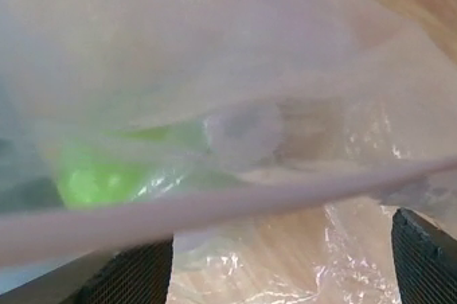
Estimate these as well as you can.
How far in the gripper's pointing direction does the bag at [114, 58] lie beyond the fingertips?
14.2 cm.
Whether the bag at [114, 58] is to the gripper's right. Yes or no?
No.
